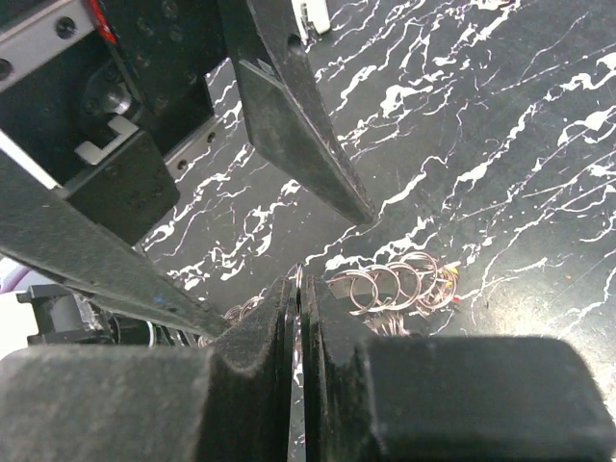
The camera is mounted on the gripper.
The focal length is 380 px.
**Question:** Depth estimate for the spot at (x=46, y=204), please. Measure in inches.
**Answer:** Approx. 3.8 in.

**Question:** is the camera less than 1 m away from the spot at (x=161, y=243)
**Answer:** Yes.

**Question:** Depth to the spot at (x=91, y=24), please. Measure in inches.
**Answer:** Approx. 4.2 in.

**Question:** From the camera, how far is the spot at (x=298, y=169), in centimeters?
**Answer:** Approx. 17.5 cm.

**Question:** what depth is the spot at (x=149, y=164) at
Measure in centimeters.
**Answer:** Approx. 14.7 cm.

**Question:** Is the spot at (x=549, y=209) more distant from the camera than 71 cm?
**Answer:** No.

